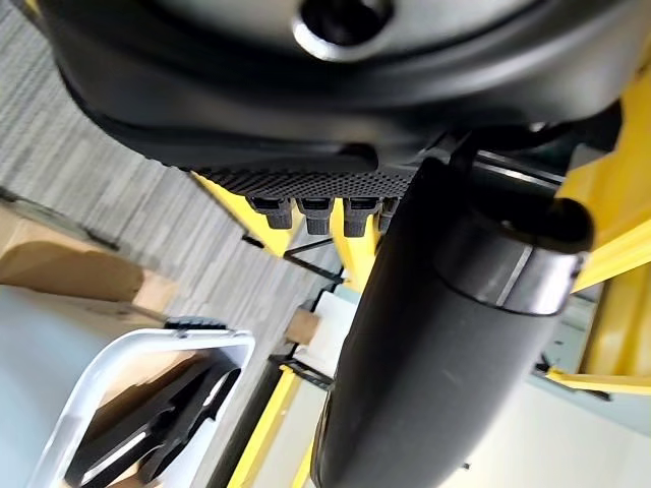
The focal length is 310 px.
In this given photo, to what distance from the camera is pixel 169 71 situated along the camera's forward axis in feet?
0.136

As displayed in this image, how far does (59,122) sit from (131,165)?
16.6cm

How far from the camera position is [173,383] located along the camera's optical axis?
1.920ft

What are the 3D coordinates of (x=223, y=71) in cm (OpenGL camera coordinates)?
(-1.6, 2.5, -4.1)

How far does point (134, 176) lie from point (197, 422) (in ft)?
1.992

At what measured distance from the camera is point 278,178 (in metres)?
0.084

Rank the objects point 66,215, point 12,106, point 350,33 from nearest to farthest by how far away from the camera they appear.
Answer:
1. point 350,33
2. point 12,106
3. point 66,215

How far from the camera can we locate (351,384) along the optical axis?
0.067 m

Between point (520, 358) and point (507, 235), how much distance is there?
0.023m

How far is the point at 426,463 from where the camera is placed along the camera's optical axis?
0.066 meters

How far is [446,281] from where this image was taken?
0.164 feet

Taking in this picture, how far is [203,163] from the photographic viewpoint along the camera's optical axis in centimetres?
6.1

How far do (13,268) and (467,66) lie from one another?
0.637 meters

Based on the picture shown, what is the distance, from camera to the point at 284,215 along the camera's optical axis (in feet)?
0.506

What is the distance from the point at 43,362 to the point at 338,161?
0.498m

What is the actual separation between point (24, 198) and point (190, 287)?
573mm

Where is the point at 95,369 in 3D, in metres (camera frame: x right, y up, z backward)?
(-0.283, -0.125, -0.352)

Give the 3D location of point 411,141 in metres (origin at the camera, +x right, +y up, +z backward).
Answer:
(0.012, 0.020, -0.052)

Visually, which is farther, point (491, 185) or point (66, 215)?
point (66, 215)

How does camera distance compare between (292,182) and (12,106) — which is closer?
(292,182)

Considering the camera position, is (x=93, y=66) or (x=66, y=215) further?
(x=66, y=215)

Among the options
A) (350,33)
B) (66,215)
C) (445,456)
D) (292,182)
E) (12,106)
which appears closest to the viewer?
(350,33)

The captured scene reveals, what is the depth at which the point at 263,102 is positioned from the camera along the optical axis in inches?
1.75
